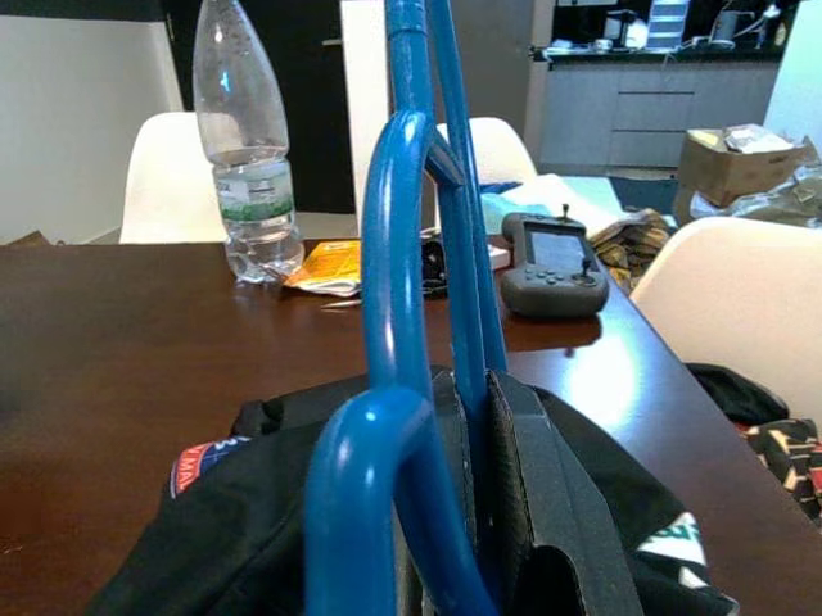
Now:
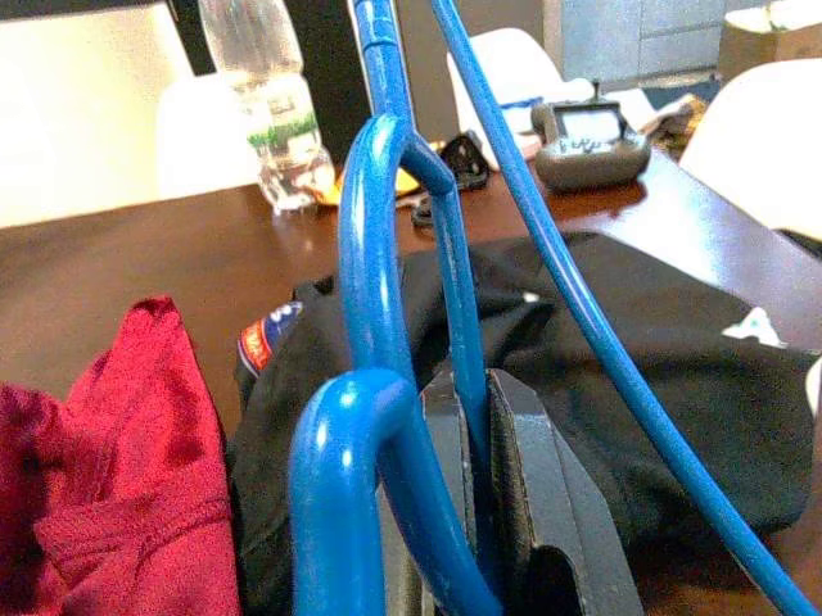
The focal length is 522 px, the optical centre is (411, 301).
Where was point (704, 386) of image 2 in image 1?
out of view
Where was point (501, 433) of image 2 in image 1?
on the gripper
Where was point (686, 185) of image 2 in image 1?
[637, 329]
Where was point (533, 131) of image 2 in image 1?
[503, 239]
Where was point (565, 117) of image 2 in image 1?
[534, 234]
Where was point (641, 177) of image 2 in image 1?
[598, 314]
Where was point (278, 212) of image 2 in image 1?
[240, 284]
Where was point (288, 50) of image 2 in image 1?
[275, 129]
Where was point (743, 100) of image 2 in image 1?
[696, 243]
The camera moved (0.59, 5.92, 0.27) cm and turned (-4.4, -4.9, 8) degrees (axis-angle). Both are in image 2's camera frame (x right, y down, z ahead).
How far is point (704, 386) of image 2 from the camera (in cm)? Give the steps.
Match in image 1: out of view, so can't triangulate
Depth ~ 17.7 cm
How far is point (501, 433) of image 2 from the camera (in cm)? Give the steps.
Match in image 1: it moves with the camera, so can't triangulate
Depth ~ 8.5 cm
